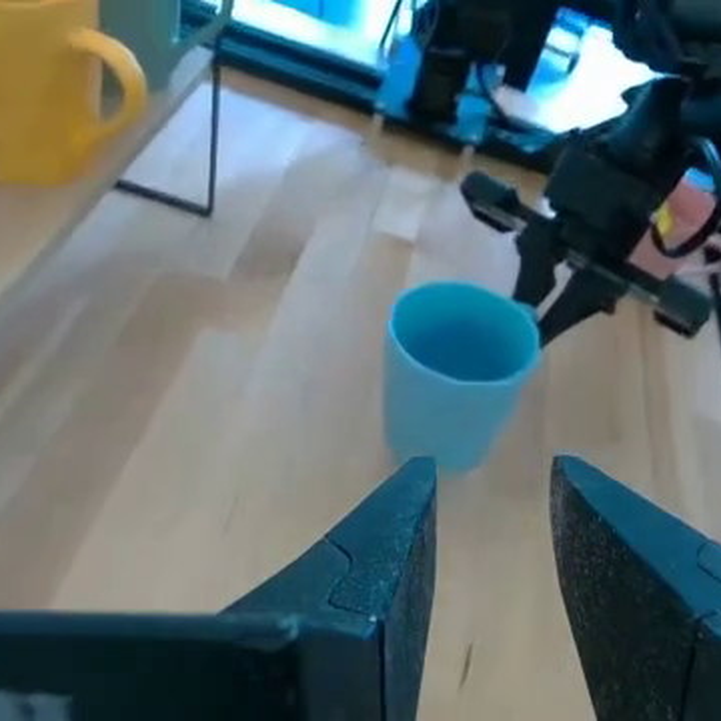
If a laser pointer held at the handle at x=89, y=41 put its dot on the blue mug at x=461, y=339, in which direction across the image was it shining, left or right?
right
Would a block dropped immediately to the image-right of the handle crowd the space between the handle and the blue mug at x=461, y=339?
yes
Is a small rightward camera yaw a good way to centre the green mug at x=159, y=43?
no
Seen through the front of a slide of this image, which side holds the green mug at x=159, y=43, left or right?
left
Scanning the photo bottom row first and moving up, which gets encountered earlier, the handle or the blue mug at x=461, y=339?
the blue mug
